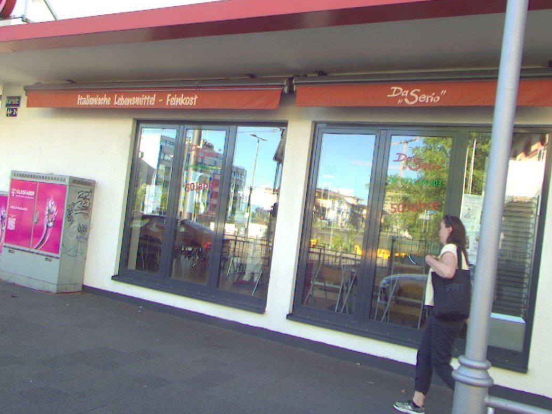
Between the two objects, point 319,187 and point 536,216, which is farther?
point 319,187

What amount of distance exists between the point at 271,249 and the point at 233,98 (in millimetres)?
2444

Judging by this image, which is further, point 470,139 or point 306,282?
point 306,282

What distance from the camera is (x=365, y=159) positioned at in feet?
51.5

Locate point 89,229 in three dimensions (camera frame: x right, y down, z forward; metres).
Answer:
(-2.95, 0.35, 8.16)

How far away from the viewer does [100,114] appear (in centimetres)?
829

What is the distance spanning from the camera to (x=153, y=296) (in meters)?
7.48

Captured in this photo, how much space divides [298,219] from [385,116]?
1.57 metres

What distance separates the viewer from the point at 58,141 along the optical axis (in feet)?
28.6

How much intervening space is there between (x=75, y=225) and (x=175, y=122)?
2.19 m

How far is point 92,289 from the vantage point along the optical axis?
26.3ft

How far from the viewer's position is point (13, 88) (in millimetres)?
9372

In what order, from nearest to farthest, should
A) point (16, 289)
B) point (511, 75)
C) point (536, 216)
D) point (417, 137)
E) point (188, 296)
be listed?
point (511, 75)
point (536, 216)
point (417, 137)
point (188, 296)
point (16, 289)

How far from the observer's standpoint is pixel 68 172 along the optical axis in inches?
336

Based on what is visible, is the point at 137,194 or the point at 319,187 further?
the point at 137,194

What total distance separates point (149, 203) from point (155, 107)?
1.41 m

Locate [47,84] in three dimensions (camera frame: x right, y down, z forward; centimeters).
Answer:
(-392, -202, 893)

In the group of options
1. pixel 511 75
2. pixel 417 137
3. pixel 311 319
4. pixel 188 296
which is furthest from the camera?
pixel 188 296

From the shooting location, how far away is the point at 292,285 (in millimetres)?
6441

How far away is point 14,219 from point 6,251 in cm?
52

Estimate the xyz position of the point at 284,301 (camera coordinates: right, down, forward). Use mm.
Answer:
(107, 1132, 6466)

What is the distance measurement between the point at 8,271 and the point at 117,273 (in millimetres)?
1886

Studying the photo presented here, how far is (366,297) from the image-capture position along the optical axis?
19.7 ft
